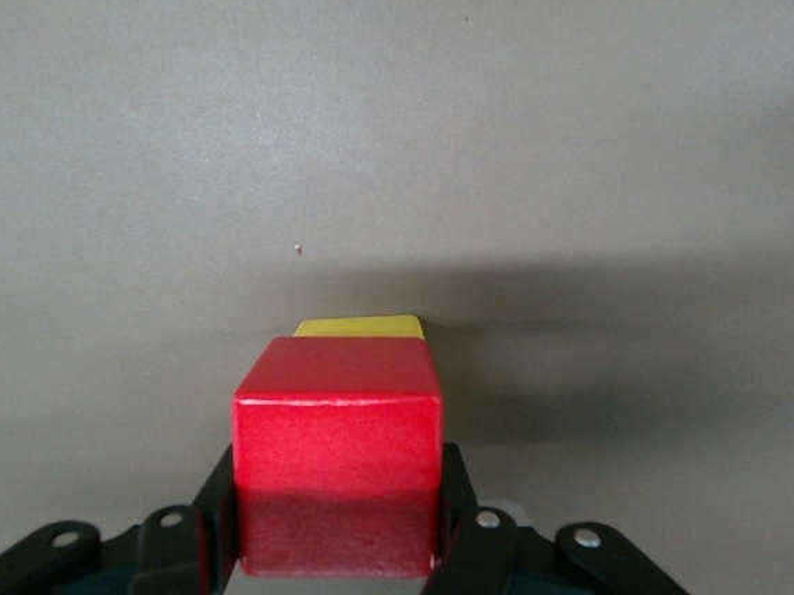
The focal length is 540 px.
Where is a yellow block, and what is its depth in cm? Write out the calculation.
Location: (398, 324)
Edges: (301, 324), (420, 327)
Apparent span = √((420 - 301)² + (327 - 324)²) = 119 px
Actual span ≈ 4.9 cm
Depth = focal length · actual span / apparent span = 540 · 4.9 / 119 = 22.2 cm
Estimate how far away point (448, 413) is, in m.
0.23
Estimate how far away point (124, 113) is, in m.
0.22
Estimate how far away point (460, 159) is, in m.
0.22
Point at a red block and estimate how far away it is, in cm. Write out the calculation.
Location: (337, 414)
Edges: (234, 457), (440, 457)
Apparent span = 440 - 234 = 206 px
Actual span ≈ 5.2 cm
Depth = focal length · actual span / apparent span = 540 · 5.2 / 206 = 13.6 cm
